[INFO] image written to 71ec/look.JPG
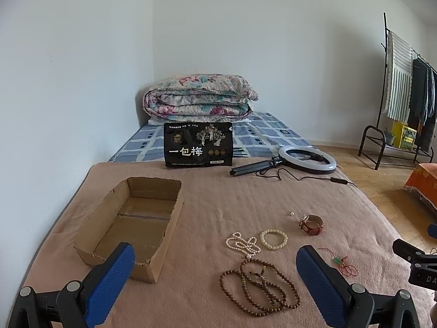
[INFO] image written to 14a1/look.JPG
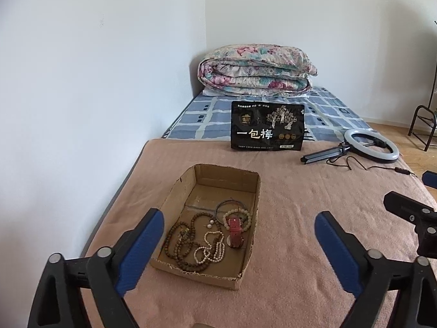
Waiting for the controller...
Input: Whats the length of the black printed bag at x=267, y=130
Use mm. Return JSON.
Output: {"answer_mm": 241}
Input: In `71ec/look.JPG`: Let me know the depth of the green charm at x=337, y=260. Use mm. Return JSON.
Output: {"answer_mm": 338}
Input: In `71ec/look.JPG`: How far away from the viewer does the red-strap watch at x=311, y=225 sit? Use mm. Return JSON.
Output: {"answer_mm": 432}
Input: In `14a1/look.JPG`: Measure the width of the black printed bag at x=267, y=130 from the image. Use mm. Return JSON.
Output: {"answer_mm": 153}
